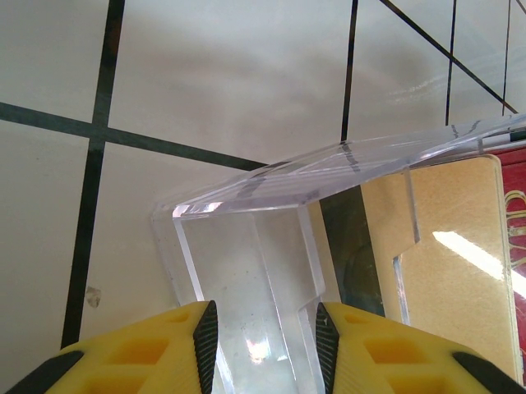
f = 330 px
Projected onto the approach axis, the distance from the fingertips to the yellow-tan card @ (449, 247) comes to 0.5 in.
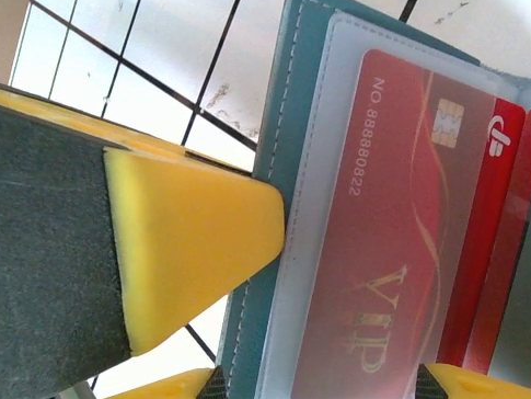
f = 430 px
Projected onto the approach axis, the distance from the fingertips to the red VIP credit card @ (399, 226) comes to 1.1 in.
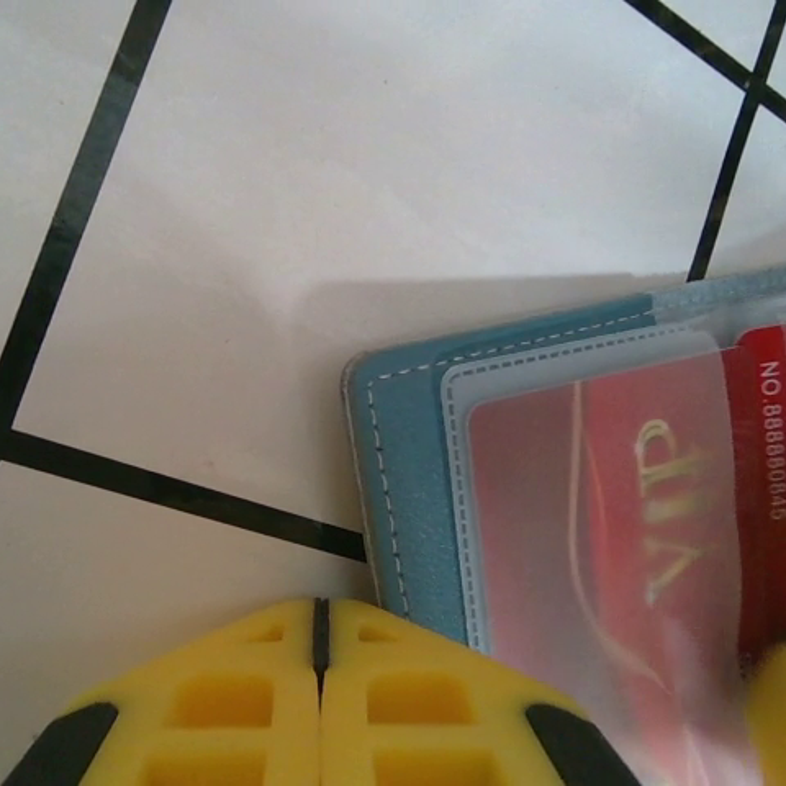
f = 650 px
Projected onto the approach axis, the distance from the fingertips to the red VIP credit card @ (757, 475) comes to 0.9 in.
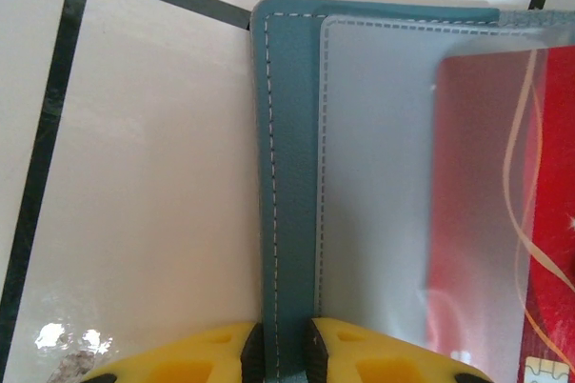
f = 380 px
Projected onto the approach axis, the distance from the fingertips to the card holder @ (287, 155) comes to 0.5 in.
